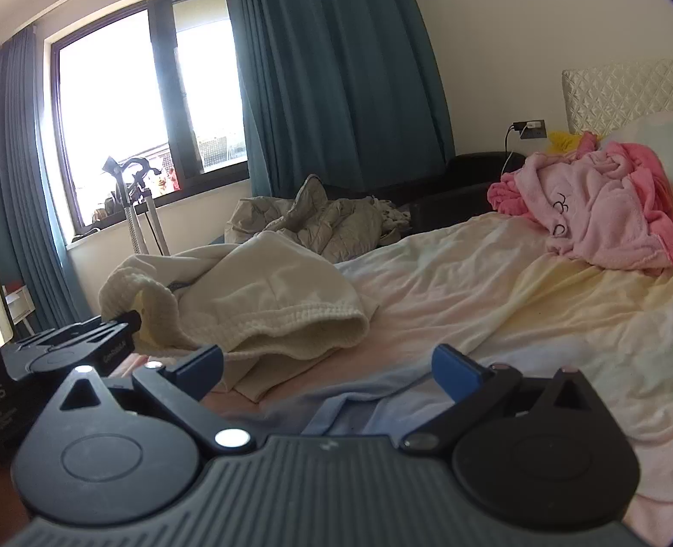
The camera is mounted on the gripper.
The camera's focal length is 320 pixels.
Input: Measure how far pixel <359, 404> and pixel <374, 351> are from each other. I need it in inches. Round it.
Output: ~4 inches
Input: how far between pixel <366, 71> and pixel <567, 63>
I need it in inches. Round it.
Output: ~43 inches
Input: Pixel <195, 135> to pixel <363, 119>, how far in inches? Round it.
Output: ~37 inches
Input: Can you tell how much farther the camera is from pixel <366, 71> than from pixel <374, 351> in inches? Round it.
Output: ~46 inches
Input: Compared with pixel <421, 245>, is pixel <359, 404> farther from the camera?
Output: nope
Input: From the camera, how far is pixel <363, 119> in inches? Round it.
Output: ~64 inches
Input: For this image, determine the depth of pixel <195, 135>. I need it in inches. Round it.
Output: ~63 inches
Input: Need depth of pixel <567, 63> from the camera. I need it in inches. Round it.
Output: ~32 inches
